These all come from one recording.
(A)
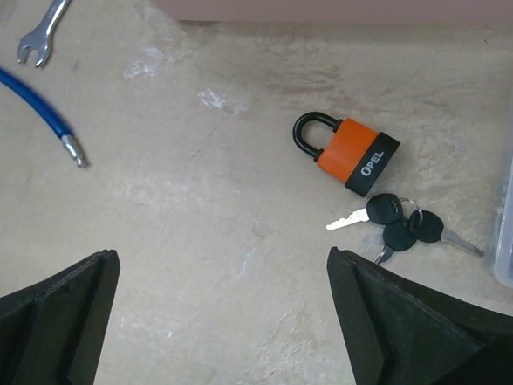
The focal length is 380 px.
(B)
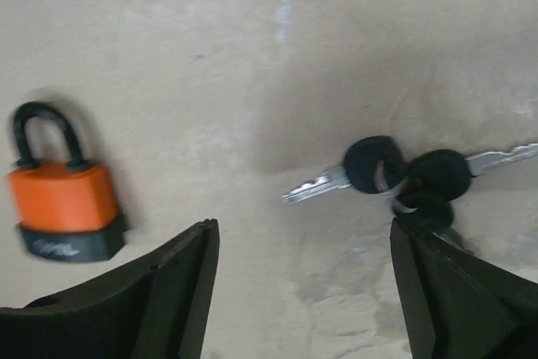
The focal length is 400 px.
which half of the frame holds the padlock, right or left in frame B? Left.
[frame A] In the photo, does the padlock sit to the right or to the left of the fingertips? Right.
